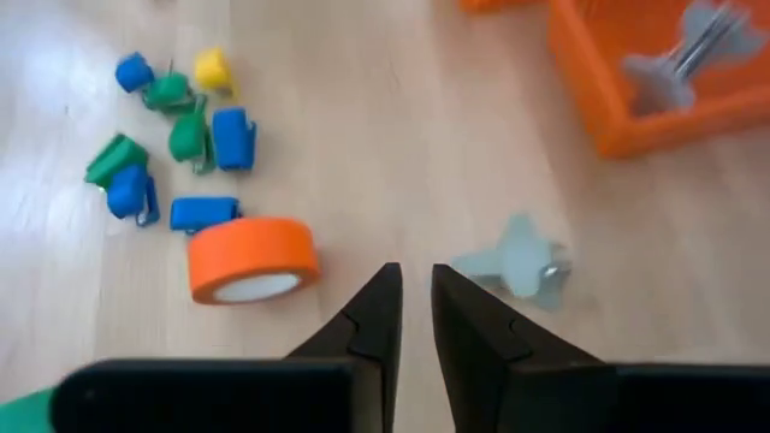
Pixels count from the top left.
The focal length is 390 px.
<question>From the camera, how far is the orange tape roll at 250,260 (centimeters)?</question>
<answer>About 16.6 cm from the camera.</answer>
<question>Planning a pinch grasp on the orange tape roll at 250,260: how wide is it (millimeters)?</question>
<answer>58 mm wide.</answer>
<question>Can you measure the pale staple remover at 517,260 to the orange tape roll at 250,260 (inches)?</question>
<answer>I get 4.8 in.</answer>
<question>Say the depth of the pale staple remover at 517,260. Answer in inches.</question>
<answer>The pale staple remover at 517,260 sits about 7.2 in away.</answer>
